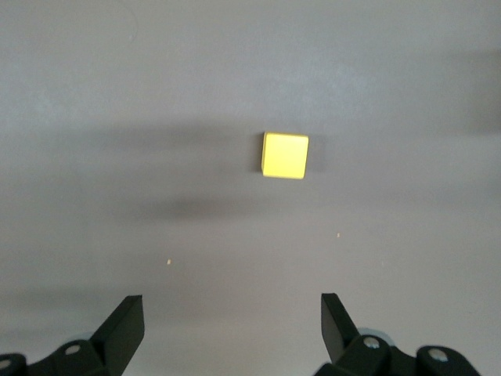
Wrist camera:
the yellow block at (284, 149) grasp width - 0.052 meters.
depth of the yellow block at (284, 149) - 0.355 meters.
